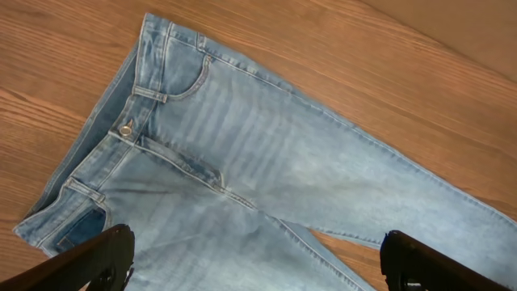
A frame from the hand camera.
Prompt: Left/right offset of the button at pixel column 126, row 128 with respect to the end effector (cm)?
Response: left: 20

Prompt: How far forward is the button at pixel column 126, row 128, measured from the fingertips along where the gripper points (cm)? Digits only.
Response: 30

